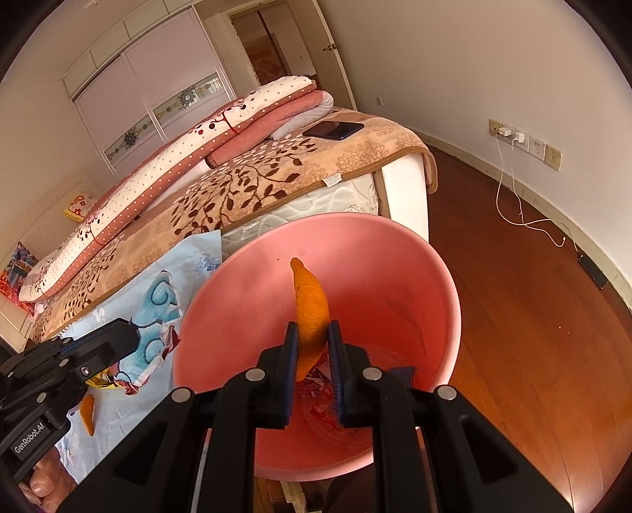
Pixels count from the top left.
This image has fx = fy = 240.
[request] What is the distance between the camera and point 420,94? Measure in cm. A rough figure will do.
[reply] 117 cm or so.
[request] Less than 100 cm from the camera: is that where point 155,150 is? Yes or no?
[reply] No
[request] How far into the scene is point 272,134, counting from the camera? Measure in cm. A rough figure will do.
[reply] Somewhere near 59 cm.
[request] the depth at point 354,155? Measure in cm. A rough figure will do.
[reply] 41 cm, roughly.
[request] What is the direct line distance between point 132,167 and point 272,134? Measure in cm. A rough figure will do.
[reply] Close to 260 cm.
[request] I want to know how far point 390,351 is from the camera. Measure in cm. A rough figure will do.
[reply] Approximately 31 cm.
